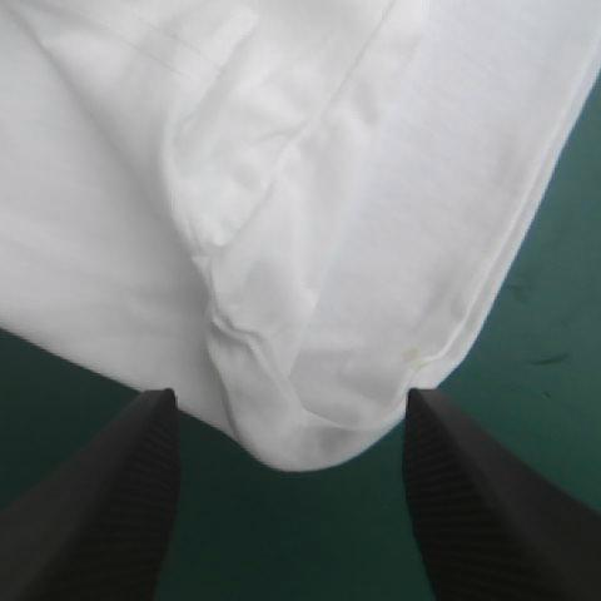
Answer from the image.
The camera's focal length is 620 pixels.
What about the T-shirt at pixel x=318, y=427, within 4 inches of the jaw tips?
Yes
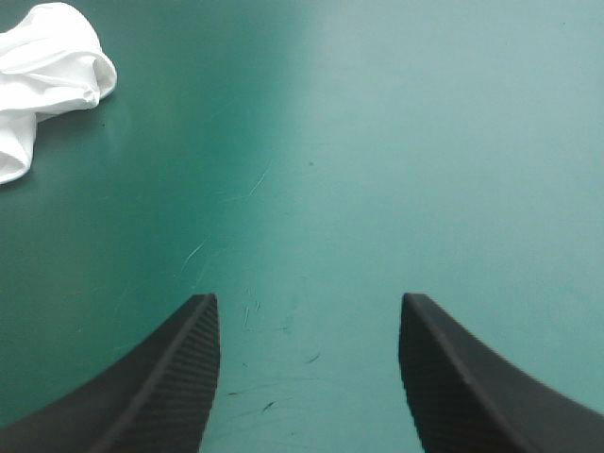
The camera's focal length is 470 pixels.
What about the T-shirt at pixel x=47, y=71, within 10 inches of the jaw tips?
No
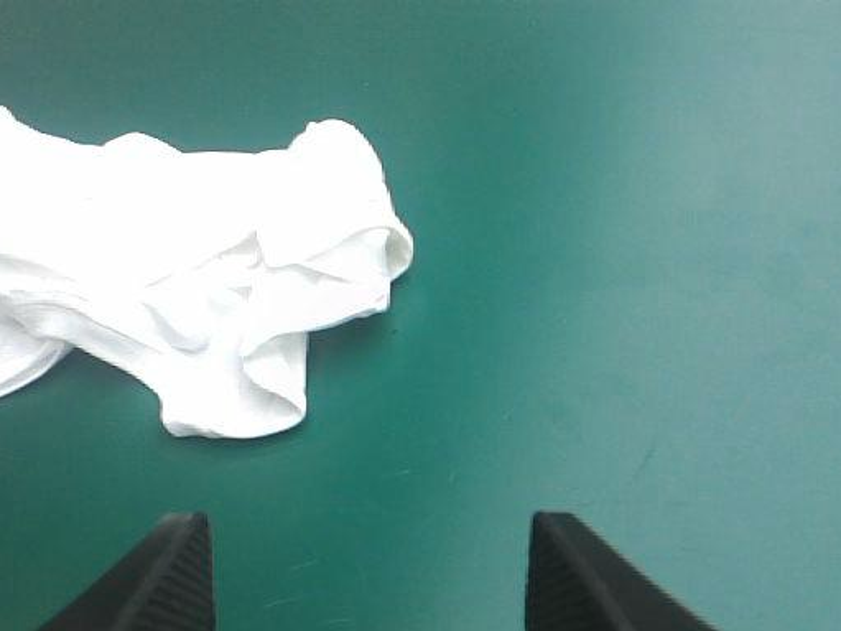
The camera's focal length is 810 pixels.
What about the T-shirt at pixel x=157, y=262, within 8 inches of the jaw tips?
No
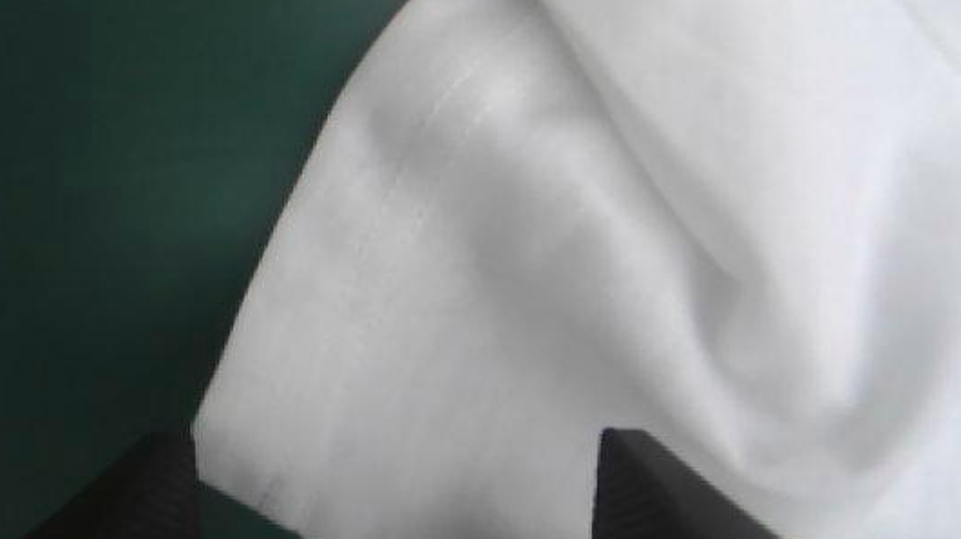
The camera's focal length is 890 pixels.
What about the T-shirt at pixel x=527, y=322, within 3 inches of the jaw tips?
Yes
